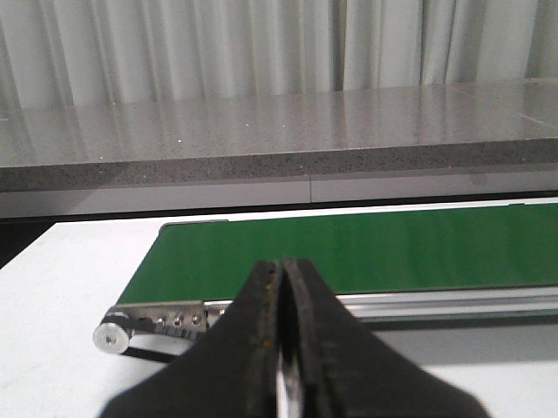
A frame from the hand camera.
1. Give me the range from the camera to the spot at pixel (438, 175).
648 millimetres.
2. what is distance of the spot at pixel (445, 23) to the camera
1135 millimetres.
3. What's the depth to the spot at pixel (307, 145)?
661 millimetres.
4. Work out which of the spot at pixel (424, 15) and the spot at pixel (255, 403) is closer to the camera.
The spot at pixel (255, 403).
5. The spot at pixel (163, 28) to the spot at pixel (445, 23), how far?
751 millimetres.
